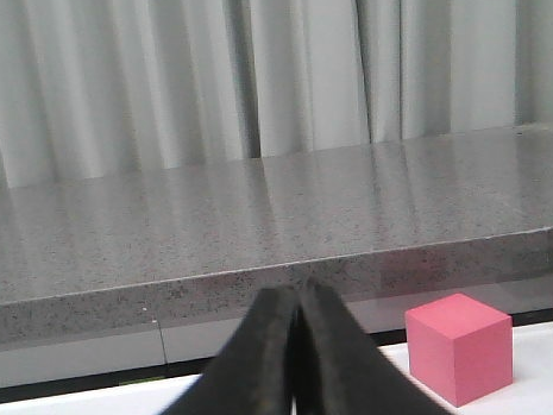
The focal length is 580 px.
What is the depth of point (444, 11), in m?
1.183
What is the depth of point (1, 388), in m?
0.561
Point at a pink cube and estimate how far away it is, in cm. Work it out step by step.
Position in the image: (458, 337)
Opposite edges: (455, 294), (466, 402)
Size in pixels = sqrt((466 - 455)^2 + (402 - 294)^2) = 109 px
Physical size: about 9.2 cm
Depth = focal length * physical size / size in pixels = 580 * 9.2 / 109 = 49.0 cm
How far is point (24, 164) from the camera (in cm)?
118.1
